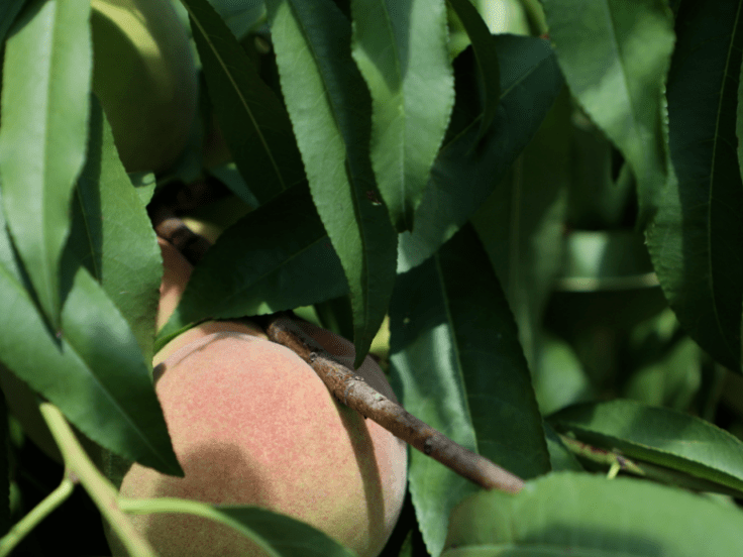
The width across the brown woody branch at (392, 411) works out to 0.2 inches.
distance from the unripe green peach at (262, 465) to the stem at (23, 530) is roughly 2.1 inches
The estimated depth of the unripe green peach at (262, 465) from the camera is 10.6 inches.
